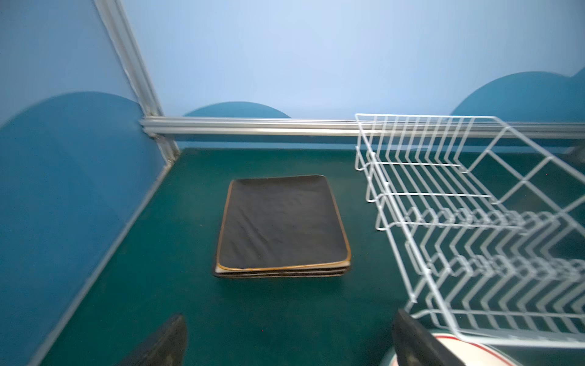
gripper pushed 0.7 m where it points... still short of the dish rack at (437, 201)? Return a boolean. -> false
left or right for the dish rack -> right
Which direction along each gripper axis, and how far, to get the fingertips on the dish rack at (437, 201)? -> 0.309 m to the right / 0.098 m down / 0.308 m forward
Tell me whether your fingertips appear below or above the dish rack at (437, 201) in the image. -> below
